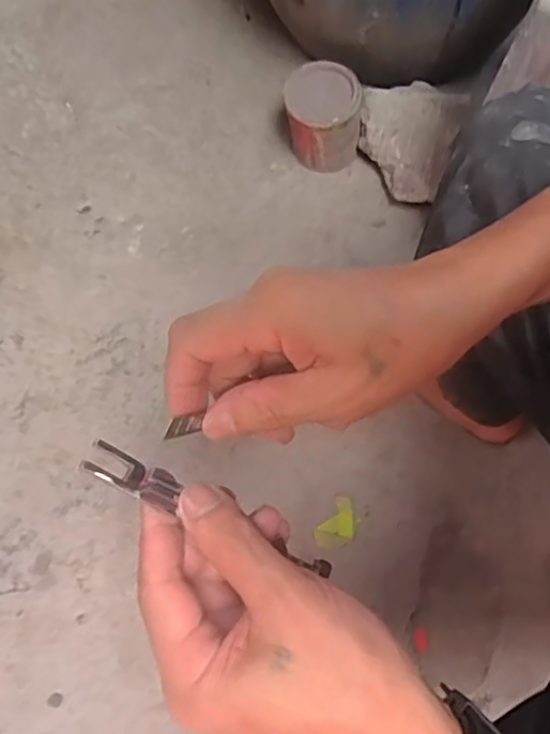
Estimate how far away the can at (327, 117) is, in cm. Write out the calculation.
Endpoints: (322, 61), (322, 173)
Physical size ≈ 15.8 cm
Size in pixels = 173 - 61 = 112 px
Focal length ≈ 620 px
Depth = focal length * physical size / size in pixels = 620 * 15.8 / 112 = 87.5 cm
